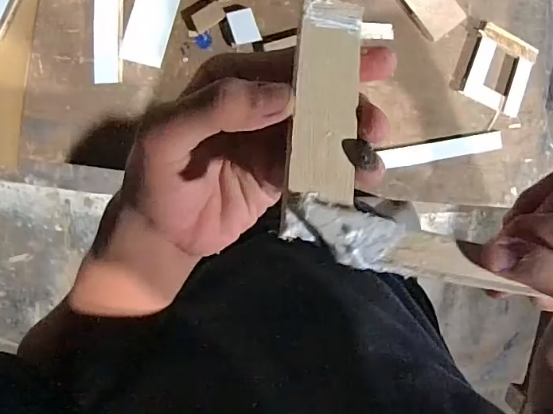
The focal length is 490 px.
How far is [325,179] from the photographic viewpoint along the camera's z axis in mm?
188

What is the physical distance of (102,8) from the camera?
0.586 meters

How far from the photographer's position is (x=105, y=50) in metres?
0.597

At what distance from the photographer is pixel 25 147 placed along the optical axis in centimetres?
62.6

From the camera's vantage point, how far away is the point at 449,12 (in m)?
0.633

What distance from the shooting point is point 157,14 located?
1.933 feet

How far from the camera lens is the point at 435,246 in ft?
0.604

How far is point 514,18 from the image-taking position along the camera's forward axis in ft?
2.158

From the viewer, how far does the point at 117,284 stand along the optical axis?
27.4 cm
